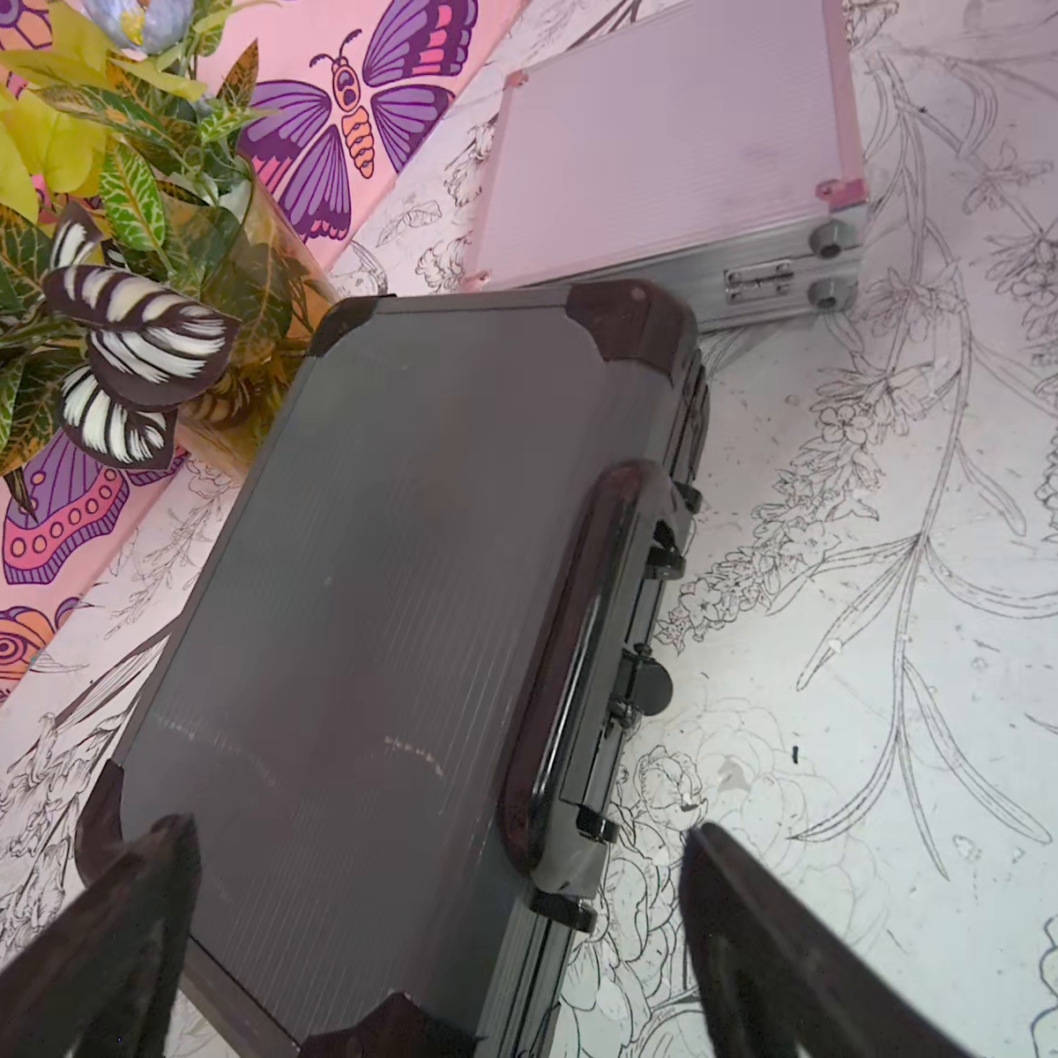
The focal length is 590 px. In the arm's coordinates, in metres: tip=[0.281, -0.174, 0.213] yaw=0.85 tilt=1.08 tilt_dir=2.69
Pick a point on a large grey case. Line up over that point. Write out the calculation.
Large grey case: at (400, 689)
Where the gripper would land: (663, 884)
Error right in the picture ~ -0.070 m
Error up in the picture ~ 0.062 m
Picture right, in the arm's axes = (cos(yaw), sin(yaw)) = (cos(0.85), sin(0.85)) = (0.660, 0.751)
Picture up, in the arm's axes = (-sin(yaw), cos(yaw)) = (-0.751, 0.660)
Move = error right * picture right + error up * picture up = -0.070 * (0.660, 0.751) + 0.062 * (-0.751, 0.660) = (-0.093, -0.012) m
Goal = tip + move = (0.281, -0.174) + (-0.093, -0.012) = (0.188, -0.186) m
Distance to move = sqrt((-0.093)**2 + (-0.012)**2) = 0.094 m
Already lined up (within 0.02 m)? 0.094 >= 0.02, so no
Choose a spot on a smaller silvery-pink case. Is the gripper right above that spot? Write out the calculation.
Smaller silvery-pink case: at (676, 148)
Where the gripper would land: (663, 884)
Error right in the picture ~ 0.085 m
Error up in the picture ~ 0.342 m
Picture right, in the arm's axes = (cos(yaw), sin(yaw)) = (cos(0.85), sin(0.85)) = (0.660, 0.751)
Picture up, in the arm's axes = (-sin(yaw), cos(yaw)) = (-0.751, 0.660)
Move = error right * picture right + error up * picture up = 0.085 * (0.660, 0.751) + 0.342 * (-0.751, 0.660) = (-0.201, 0.290) m
Goal = tip + move = (0.281, -0.174) + (-0.201, 0.290) = (0.080, 0.116) m
Distance to move = sqrt((-0.201)**2 + 0.290**2) = 0.353 m
Lined up (within 0.02 m)? 0.353 >= 0.02, so no
